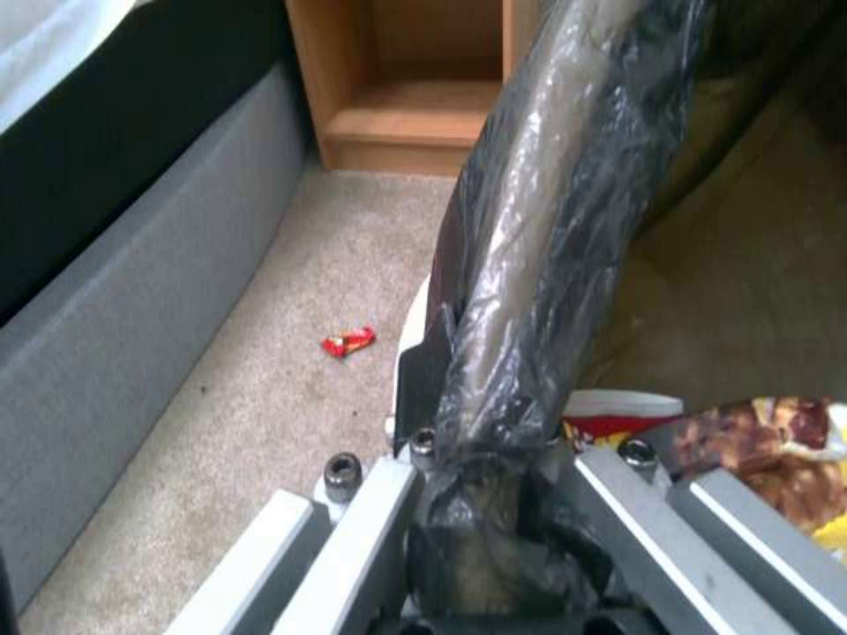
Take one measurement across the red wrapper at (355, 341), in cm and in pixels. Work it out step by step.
True span ≈ 8.2 cm
Edge pixels: (325, 351), (376, 335)
Apparent span = √((376 − 325)² + (351 − 335)²) = 53 px
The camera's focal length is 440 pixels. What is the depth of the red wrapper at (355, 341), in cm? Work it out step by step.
Depth = focal length × true span ÷ apparent span = 440 × 8.2 ÷ 53 = 68.1 cm
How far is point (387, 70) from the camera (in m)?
1.09
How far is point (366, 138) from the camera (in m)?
0.92
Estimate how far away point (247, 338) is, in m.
0.72
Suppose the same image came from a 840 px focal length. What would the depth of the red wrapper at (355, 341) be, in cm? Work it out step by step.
Depth = focal length × true span ÷ apparent span = 840 × 8.2 ÷ 53 = 130.0 cm
